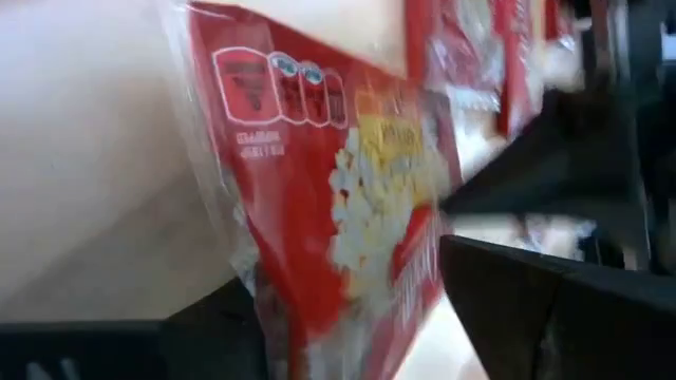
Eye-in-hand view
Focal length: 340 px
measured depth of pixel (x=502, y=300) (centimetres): 6.7
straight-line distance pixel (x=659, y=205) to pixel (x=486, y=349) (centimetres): 13.2
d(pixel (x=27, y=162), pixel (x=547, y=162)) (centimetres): 17.2
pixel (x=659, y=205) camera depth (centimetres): 14.8
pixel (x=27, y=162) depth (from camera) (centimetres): 6.7
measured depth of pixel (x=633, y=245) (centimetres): 15.2
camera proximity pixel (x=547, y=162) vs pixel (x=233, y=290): pixel (x=233, y=290)
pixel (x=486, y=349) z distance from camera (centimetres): 7.6
